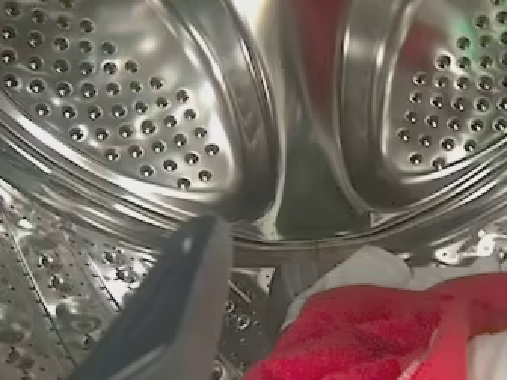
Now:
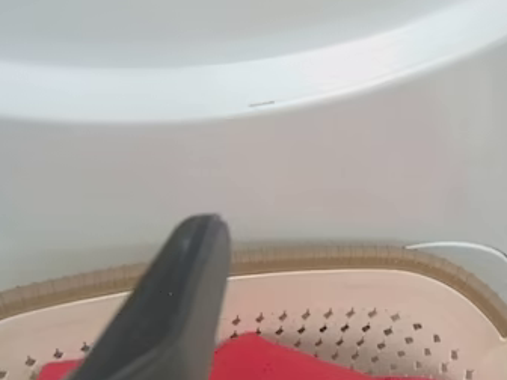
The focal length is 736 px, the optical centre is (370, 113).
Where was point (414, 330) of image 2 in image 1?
out of view
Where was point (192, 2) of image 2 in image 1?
out of view
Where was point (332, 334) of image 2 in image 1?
out of view
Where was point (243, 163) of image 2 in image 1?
out of view
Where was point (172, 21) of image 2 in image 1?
out of view
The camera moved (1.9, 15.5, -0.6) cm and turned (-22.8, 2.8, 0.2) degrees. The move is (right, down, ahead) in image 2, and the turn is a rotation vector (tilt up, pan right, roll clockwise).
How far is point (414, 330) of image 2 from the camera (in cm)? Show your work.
In image 1: out of view, so can't triangulate
Depth by eye ≈ 38.6 cm
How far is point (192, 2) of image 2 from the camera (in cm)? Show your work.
In image 1: out of view, so can't triangulate
Depth by eye ≈ 26.2 cm
